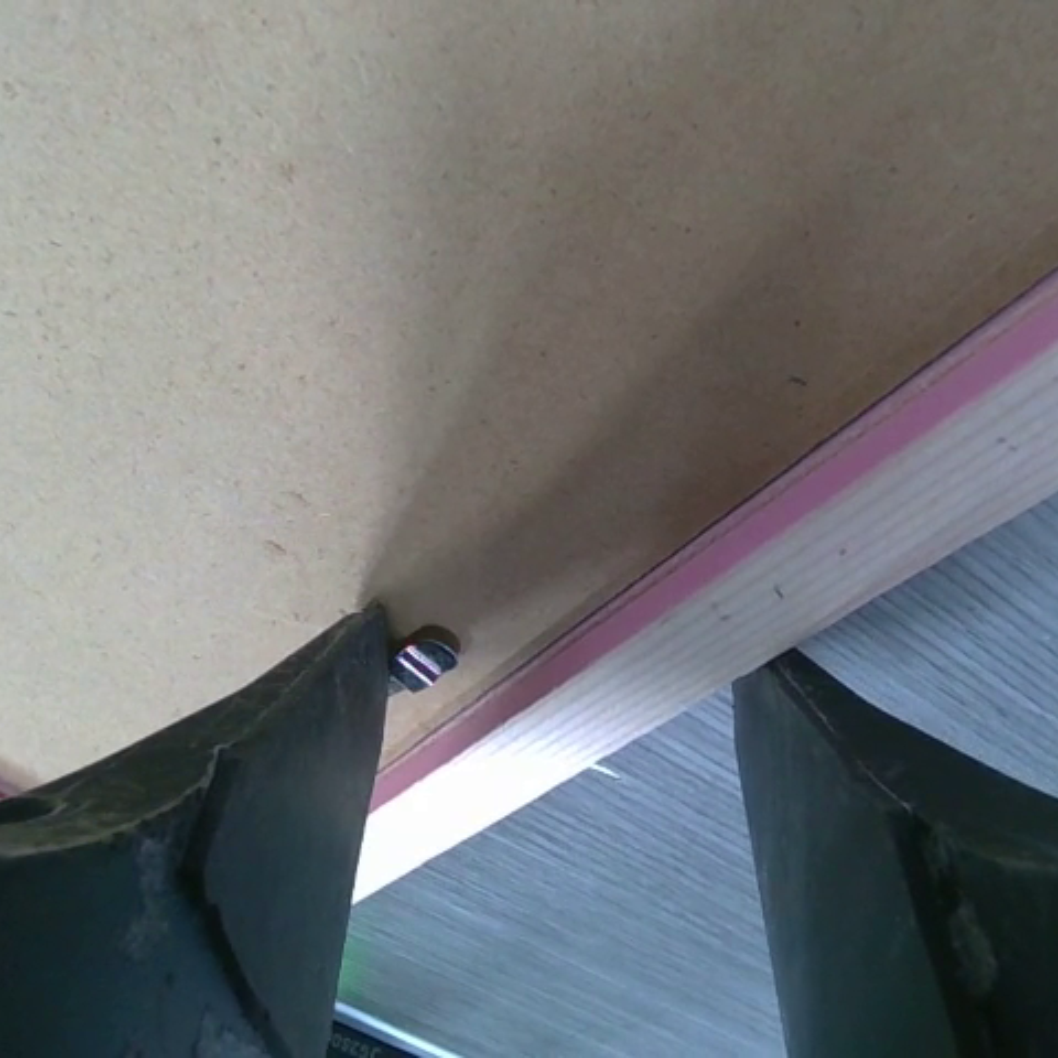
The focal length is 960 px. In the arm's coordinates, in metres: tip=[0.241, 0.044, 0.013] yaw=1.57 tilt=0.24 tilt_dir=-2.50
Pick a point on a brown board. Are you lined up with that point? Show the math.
Brown board: at (300, 287)
Going straight down, the gripper lands at: (559, 639)
Error right in the image ≈ -0.034 m
Error up in the image ≈ 0.055 m
Image right, in the arm's axes = (cos(yaw), sin(yaw)) = (cos(1.57), sin(1.57)) = (0.001, 1.000)
Image up, in the arm's axes = (-sin(yaw), cos(yaw)) = (-1.000, 0.001)
Move = error right · image right + error up · image up = -0.034 · (0.001, 1.000) + 0.055 · (-1.000, 0.001) = (-0.055, -0.034) m
New position = tip + move = (0.241, 0.044) + (-0.055, -0.034) = (0.186, 0.010) m
Distance to move = √((-0.055)² + (-0.034)²) = 0.065 m
Lined up (within 0.02 m)? 0.065 ≥ 0.02, so no
